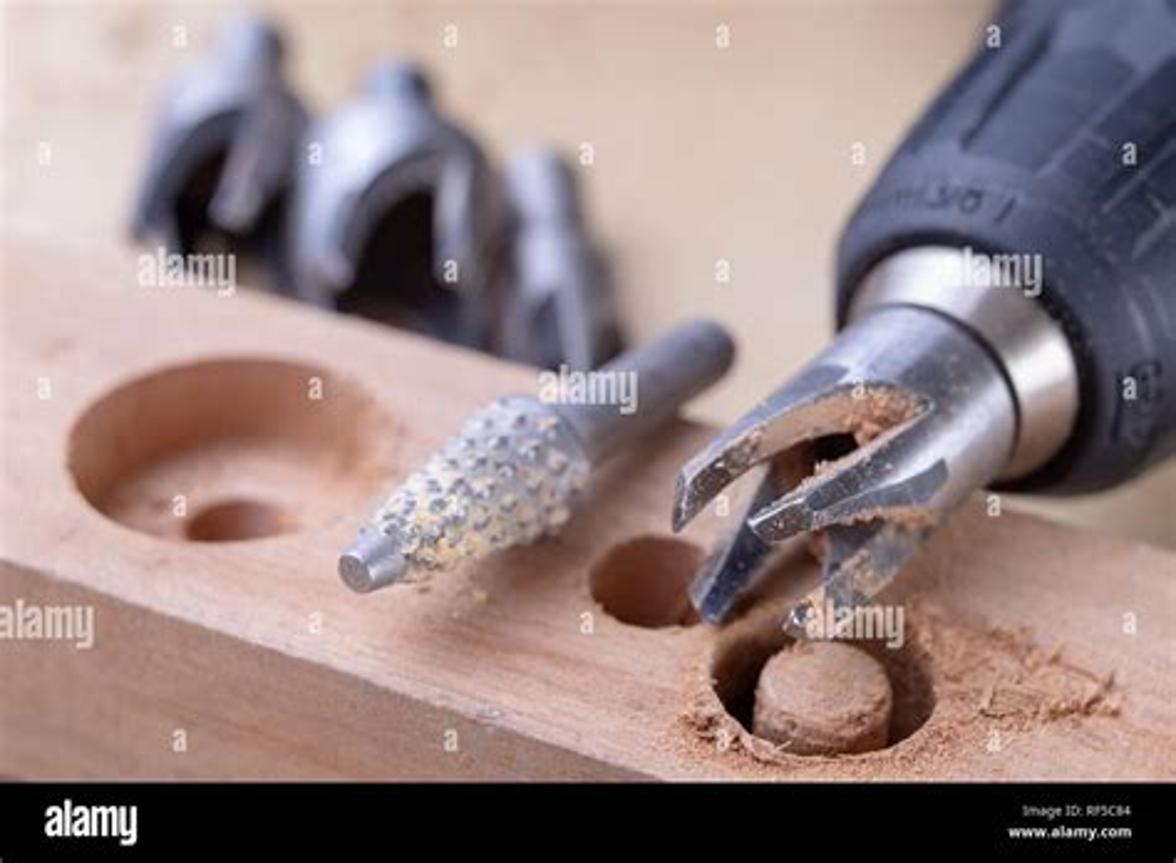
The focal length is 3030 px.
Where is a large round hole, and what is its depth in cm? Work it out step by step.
Position in the image: (231, 450)
Opposite edges: (70, 457), (390, 442)
Size in pixels = √((390 − 70)² + (457 − 442)²) = 320 px
Actual size ≈ 3.5 cm
Depth = focal length × actual size / size in pixels = 3030 × 3.5 / 320 = 33.1 cm
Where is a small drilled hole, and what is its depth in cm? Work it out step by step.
Position in the image: (772, 641)
Opposite edges: (713, 660), (934, 690)
Size in pixels = √((934 − 713)² + (690 − 660)²) = 223 px
Actual size ≈ 2.2 cm
Depth = focal length × actual size / size in pixels = 3030 × 2.2 / 223 = 29.9 cm
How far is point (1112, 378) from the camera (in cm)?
30.3
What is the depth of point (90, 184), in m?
0.442
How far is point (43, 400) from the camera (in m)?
0.324
